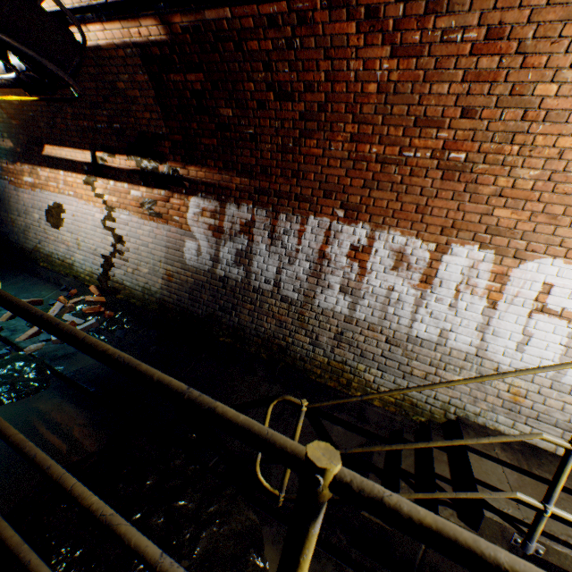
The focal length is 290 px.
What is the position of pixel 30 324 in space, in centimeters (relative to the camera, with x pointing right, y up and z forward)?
(-433, -66, 485)

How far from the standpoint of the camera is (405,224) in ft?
10.7

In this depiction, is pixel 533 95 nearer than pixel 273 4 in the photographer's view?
Yes

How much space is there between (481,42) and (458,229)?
1.57 m

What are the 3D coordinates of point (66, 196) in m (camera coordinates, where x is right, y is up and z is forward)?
(-4.46, 1.83, 5.81)

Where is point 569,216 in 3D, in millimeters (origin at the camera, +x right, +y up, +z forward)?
(2624, 640, 2645)

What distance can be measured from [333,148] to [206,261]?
251cm

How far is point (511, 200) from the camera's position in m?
2.79

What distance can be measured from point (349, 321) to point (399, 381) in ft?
3.10

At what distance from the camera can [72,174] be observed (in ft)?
18.4

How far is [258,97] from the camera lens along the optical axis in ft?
11.0

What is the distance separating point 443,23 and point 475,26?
0.23 meters

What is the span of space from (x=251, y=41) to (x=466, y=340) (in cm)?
393

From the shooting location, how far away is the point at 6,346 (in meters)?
4.43

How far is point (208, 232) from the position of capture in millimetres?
4465

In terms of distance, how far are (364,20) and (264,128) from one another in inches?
58.8

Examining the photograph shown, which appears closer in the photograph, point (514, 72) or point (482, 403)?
point (514, 72)

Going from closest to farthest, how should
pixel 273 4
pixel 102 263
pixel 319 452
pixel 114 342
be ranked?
pixel 319 452 < pixel 273 4 < pixel 114 342 < pixel 102 263

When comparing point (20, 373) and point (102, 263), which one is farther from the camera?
point (102, 263)

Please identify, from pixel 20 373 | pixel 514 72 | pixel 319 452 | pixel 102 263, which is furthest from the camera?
pixel 102 263

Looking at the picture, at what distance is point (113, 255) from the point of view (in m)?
5.39

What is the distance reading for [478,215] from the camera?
9.68 feet

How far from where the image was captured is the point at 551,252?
277cm
